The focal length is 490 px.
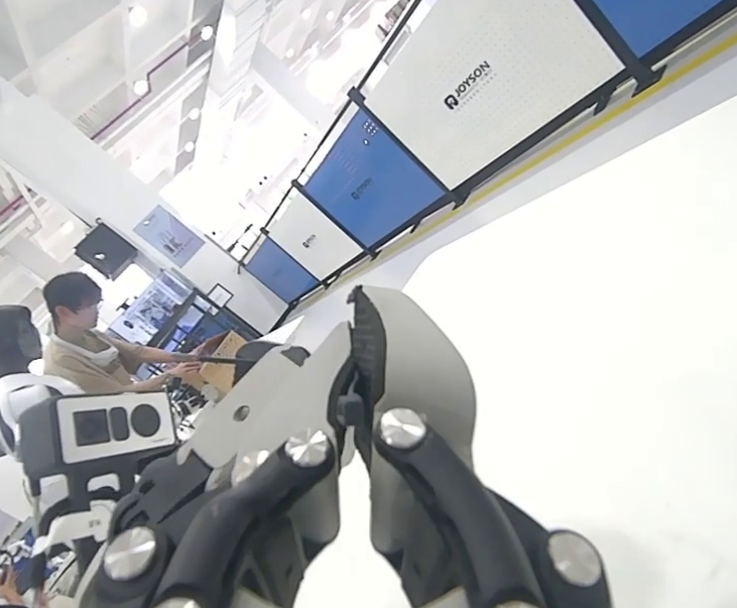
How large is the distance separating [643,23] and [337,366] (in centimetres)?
257.0

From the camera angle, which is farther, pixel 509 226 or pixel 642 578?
pixel 509 226

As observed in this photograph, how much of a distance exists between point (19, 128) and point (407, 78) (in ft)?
11.92

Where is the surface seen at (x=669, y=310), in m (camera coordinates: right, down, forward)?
(0.191, 0.004, 0.289)

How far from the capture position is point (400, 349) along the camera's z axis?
0.11 meters

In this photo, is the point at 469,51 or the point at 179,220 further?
the point at 179,220

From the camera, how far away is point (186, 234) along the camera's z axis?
4735 mm

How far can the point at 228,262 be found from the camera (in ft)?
16.05

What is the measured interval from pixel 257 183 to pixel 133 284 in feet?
7.21

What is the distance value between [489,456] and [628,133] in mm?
2121

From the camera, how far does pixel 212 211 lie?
5.99 metres

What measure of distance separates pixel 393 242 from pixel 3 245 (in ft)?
14.44

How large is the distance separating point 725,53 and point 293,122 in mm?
5224

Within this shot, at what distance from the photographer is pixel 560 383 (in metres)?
0.32

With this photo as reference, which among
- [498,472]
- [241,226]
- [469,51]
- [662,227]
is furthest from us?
[241,226]

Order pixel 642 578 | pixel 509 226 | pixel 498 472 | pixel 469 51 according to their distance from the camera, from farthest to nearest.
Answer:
1. pixel 469 51
2. pixel 509 226
3. pixel 498 472
4. pixel 642 578

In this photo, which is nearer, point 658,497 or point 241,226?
point 658,497

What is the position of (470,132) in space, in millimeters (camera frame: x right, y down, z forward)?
(645, -1053, 2890)

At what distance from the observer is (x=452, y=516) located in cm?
7.3

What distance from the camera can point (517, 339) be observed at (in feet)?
1.31

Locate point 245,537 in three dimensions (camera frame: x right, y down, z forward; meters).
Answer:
(-0.020, 0.039, 0.073)

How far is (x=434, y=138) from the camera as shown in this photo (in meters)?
3.07

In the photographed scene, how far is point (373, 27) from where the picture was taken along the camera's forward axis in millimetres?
6221
